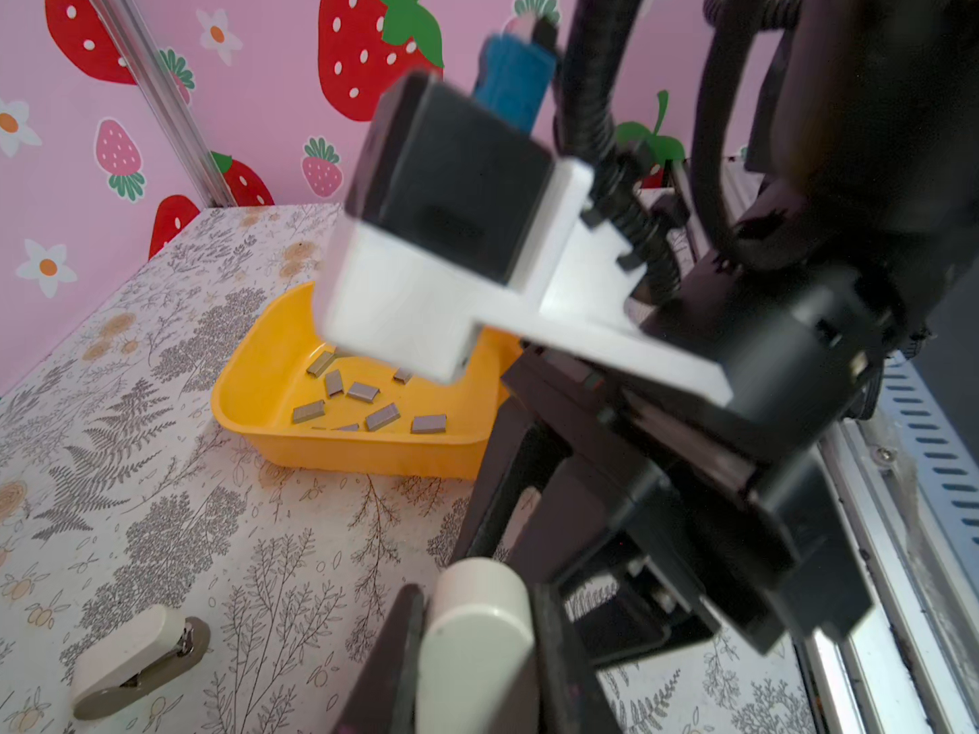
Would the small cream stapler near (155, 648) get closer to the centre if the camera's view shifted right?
No.
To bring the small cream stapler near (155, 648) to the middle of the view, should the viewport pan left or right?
Left.
